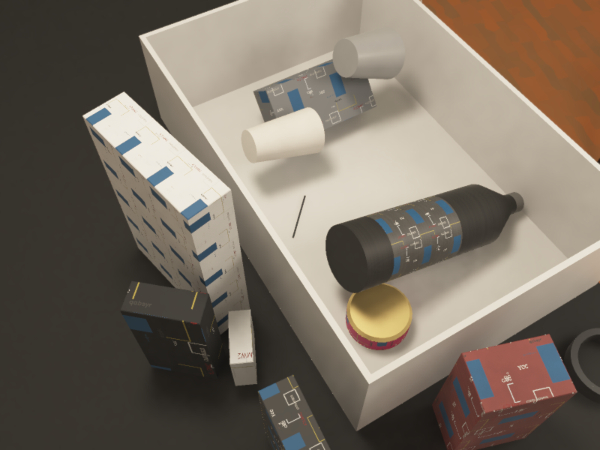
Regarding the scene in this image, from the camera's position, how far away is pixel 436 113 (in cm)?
101.2

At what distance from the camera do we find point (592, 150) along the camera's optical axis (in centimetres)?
201.4

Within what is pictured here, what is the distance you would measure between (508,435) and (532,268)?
0.259 m

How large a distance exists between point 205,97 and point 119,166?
40.3 cm

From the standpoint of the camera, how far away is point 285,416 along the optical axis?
0.591 m

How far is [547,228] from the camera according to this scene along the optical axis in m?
0.887

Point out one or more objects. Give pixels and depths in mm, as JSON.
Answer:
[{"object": "box", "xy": [175, 328], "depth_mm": 665}, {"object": "bottle", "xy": [416, 235], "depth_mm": 755}]

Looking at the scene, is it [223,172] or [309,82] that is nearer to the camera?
[223,172]

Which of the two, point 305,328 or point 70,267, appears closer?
point 305,328

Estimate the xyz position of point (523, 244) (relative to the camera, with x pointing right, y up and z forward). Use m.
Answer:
(0.324, -0.029, 0.888)

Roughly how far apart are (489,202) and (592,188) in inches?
4.95

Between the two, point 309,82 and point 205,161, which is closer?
point 205,161

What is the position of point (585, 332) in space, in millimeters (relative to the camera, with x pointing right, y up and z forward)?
(368, -139, 790)

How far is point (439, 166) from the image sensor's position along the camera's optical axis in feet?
3.182

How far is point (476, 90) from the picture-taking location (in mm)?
894

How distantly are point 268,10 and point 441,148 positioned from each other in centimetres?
35.3

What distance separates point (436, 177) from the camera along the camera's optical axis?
95.7 cm

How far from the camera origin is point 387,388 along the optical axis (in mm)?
658
